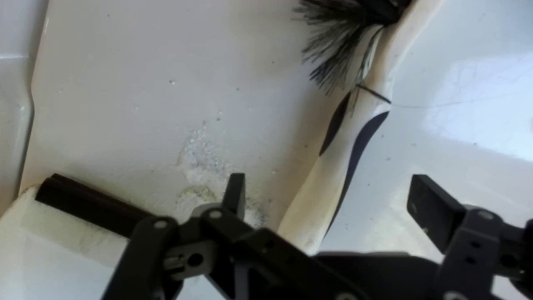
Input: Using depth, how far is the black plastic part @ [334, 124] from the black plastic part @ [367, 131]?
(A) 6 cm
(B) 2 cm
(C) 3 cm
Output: B
